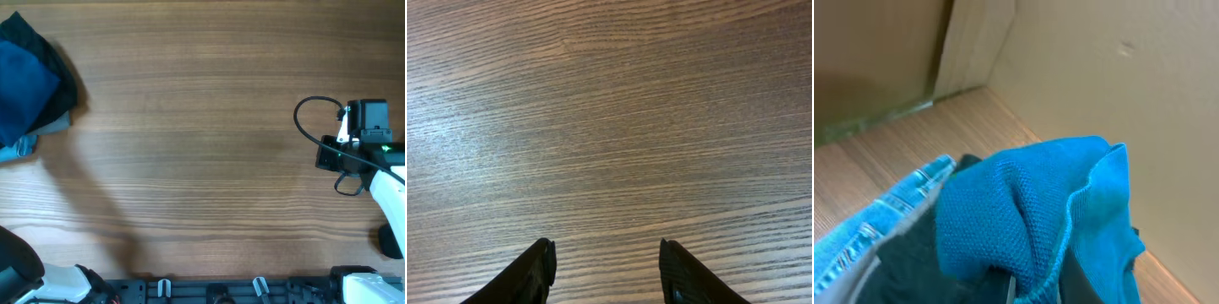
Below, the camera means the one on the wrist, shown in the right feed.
**Question:** Estimate depth: the blue garment near [1020, 210]. Use cm. A rough figure will do.
**Answer:** 9 cm

**Question:** The point at [1169, 208] and the blue garment near [1020, 210]: distance? Use cm. A rough figure will do.
**Answer:** 40 cm

**Question:** Where along the depth axis is the point at [1169, 208], counting from the camera? Use cm. A rough figure will do.
**Answer:** 40 cm

**Question:** Quick one: depth of the point at [1101, 14]? Use cm. A rough figure will do.
**Answer:** 38 cm

